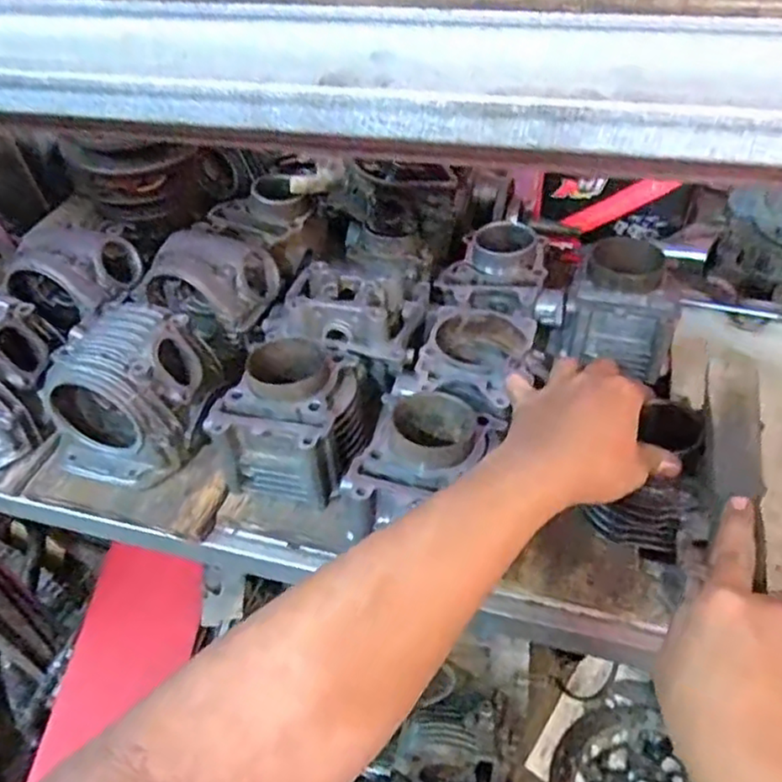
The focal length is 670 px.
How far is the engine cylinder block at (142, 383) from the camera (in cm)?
56.9
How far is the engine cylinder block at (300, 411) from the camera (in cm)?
55.2
